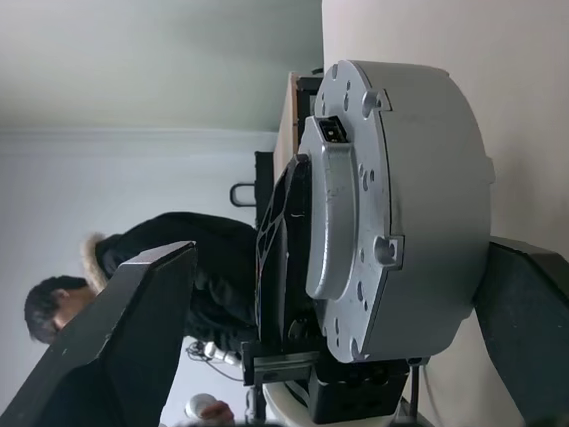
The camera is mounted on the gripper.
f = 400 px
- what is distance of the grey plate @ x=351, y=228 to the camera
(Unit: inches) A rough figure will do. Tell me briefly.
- The grey plate @ x=351, y=228 appears at a camera distance of 4 inches.
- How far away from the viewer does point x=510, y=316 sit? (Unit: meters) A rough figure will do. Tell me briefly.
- Point x=510, y=316 sits 0.08 meters from the camera.
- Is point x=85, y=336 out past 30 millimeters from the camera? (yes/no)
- yes
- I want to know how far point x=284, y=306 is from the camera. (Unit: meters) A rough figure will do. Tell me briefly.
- Along the camera's viewing axis, point x=284, y=306 is 0.14 meters out.
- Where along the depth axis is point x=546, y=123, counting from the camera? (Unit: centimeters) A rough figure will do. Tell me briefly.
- The distance between the lens and point x=546, y=123 is 16 centimeters.
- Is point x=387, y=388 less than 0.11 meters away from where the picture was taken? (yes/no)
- no
